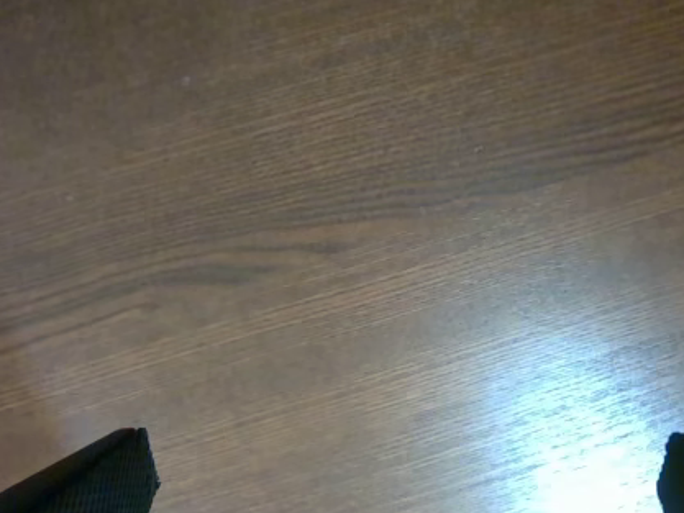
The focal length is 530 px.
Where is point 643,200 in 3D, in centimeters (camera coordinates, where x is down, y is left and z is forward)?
(-3.0, -15.9, 26.5)

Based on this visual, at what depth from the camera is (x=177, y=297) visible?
10.80 inches

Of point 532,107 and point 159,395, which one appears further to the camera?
point 159,395

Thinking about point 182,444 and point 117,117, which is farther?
point 182,444

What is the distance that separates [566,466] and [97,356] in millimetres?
257

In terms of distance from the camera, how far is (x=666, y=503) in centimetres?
8.6

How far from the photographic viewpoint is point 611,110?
10.17 inches

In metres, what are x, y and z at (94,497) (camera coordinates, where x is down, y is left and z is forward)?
(0.036, 0.036, 0.082)

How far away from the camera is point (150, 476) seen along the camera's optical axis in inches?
3.92

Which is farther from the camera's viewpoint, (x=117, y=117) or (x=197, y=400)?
(x=197, y=400)

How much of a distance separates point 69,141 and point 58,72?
31 mm

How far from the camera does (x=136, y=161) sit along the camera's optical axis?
265 millimetres

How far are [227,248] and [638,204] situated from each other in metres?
0.214

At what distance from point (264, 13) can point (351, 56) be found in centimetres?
4.4

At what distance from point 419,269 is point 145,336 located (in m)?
0.141

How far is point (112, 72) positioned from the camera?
0.850ft

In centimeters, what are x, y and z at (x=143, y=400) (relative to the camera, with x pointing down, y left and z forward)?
(7.4, 10.0, 28.2)

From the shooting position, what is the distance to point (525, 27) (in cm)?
25.3

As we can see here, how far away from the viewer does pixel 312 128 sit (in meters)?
0.262

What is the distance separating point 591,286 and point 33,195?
0.923 feet

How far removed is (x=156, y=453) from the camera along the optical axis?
0.287 m
